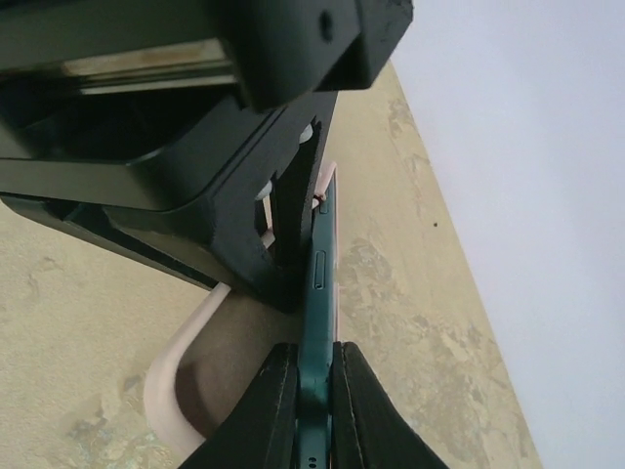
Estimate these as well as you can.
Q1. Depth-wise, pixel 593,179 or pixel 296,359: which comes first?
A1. Pixel 296,359.

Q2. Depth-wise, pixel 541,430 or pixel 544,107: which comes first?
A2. Pixel 544,107.

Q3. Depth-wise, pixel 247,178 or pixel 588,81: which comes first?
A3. Pixel 247,178.

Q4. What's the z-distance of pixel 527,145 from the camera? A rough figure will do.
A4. 41 cm.

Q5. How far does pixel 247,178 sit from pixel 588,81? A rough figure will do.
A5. 42 cm.

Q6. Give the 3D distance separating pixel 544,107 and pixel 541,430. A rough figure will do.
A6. 37 cm.

